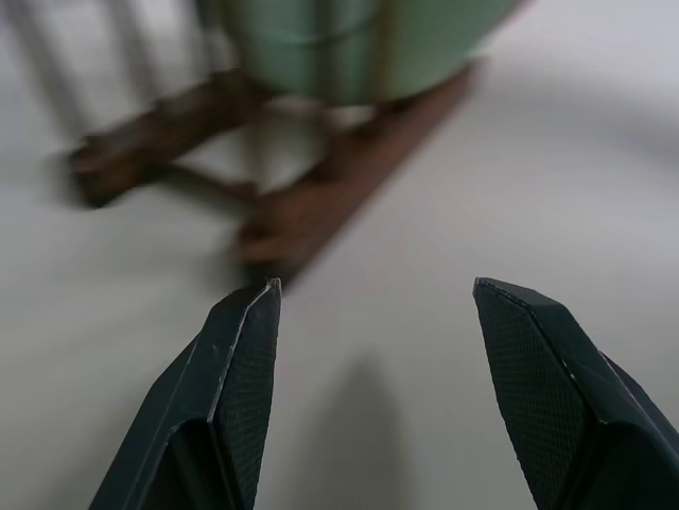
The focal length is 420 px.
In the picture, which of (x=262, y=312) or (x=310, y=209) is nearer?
(x=262, y=312)

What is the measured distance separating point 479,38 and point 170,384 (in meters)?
0.172

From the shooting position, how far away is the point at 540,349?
7.1 cm

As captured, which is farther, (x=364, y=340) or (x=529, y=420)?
(x=364, y=340)

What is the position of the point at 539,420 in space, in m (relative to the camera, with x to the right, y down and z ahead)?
(0.035, 0.029, 0.072)

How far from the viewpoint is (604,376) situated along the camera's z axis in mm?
64

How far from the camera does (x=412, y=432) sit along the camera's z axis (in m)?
0.112

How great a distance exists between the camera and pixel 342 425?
0.114 m

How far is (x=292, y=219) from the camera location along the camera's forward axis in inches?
6.10

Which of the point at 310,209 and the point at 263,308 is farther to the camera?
the point at 310,209

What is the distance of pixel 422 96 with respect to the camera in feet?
0.734

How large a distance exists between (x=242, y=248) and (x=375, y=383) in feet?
0.207

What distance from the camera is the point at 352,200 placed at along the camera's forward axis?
178 mm

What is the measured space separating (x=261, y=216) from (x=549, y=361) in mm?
102

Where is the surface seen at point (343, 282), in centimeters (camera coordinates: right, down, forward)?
(0.1, 1.0, 15.8)

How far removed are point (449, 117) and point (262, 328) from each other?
20.4 centimetres

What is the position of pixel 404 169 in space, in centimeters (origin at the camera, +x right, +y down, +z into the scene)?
(3.2, -4.4, 21.0)

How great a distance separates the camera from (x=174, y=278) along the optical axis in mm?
156

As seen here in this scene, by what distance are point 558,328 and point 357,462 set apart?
62 millimetres

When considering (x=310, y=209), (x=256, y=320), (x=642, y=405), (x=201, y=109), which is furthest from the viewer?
(x=201, y=109)

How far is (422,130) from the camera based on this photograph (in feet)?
0.723

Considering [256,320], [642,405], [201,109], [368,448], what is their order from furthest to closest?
[201,109], [368,448], [256,320], [642,405]
